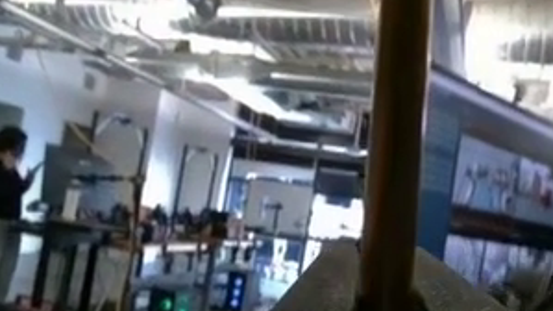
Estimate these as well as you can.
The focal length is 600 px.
Q: So is the point at (209, 149) further from the camera than 12 metres, would you say? Write 1 for yes and 0 for no.
A: 0
Q: which of the point at (100, 182) and the point at (172, 82) does the camera see from farther away
A: The point at (172, 82) is further away.
Q: Does the point at (60, 221) lie farther from the camera than the point at (391, 197)? Write 1 for yes and 0 for no.
A: 1
